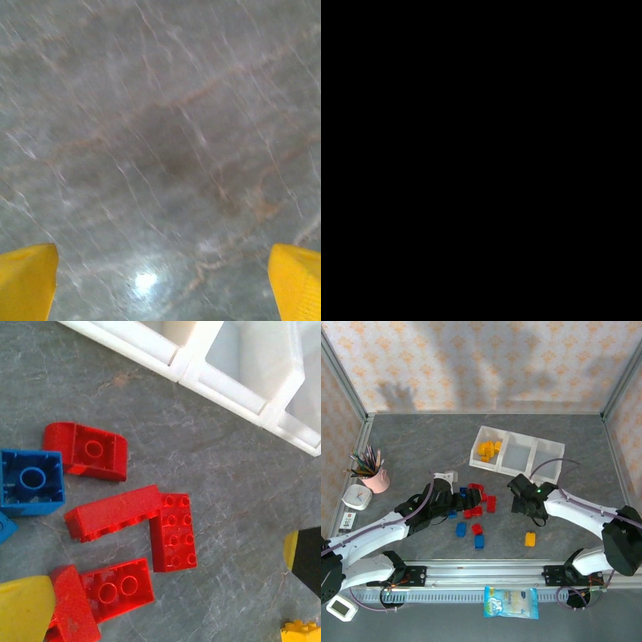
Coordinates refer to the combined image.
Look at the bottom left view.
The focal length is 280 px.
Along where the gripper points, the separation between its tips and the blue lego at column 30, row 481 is 7.6 cm.
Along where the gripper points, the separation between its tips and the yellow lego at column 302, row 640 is 11.7 cm.
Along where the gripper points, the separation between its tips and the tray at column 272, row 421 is 25.7 cm.
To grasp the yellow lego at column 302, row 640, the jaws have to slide right.
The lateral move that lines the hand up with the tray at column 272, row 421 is 9.8 cm right.
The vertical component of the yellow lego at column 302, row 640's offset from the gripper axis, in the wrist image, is 19.3 cm down.
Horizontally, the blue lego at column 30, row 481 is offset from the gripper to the left.
